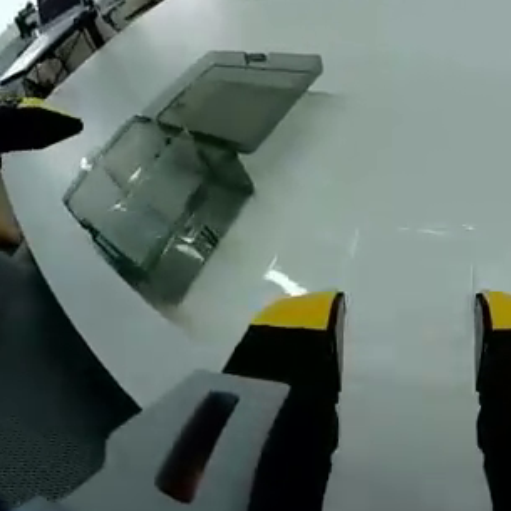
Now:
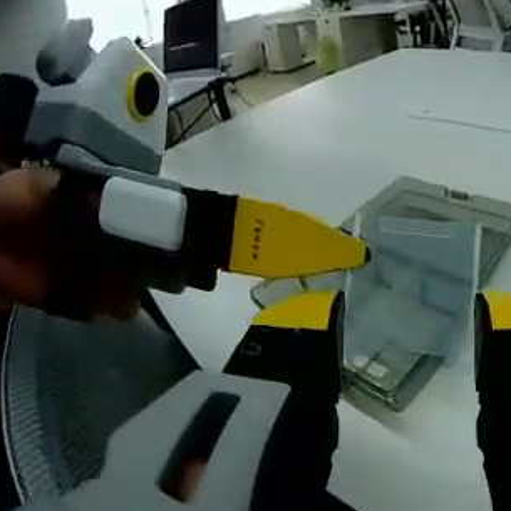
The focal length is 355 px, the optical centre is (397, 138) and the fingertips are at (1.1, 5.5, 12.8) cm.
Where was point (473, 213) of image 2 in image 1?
[270, 73]
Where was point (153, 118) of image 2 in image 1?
out of view
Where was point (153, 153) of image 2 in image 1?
out of view
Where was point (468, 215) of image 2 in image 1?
[266, 76]
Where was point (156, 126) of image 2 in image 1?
out of view
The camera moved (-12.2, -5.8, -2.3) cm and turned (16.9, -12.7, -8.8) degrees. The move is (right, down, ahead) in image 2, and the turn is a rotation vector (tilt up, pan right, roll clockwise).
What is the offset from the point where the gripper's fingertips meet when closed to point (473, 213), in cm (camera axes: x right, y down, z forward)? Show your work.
Match in image 1: (270, 73)
Lens distortion: small
Corrected for the turn = (270, 73) rotated by (-16.9, 12.7, 8.8) degrees = (358, 168)
Parallax in x = 358 - 473 = -115 px
Pixels from centre = 358 - 397 = -39 px
Depth = (focal length * move right - pixels from centre * move ahead) / parallax = (355 * (-12.2) - (-39) * (-2.3)) / (-115) = (-4331 - 89.7) / (-115) = -4420.7 / (-115) = 38.4 cm
Right of the camera: about 8.5 cm
Down from the camera: about 8.4 cm
From the fingertips = (right, down, depth) - fingertips = (8.5, 8.4, 38.4) - (1.1, 5.5, 12.8) = (7.4, 2.9, 25.6) cm
Would the fingertips close on that exact spot? no
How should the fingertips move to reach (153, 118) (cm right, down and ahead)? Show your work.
Match in image 1: out of view, so can't triangulate
Estimated depth: about 15.2 cm
Right of the camera: about -12.7 cm
Down from the camera: about -1.1 cm
From the fingertips = (right, down, depth) - fingertips = (-12.7, -1.1, 15.2) - (1.1, 5.5, 12.8) = (-13.8, -6.6, 2.4) cm
Would the fingertips close on that exact spot? no
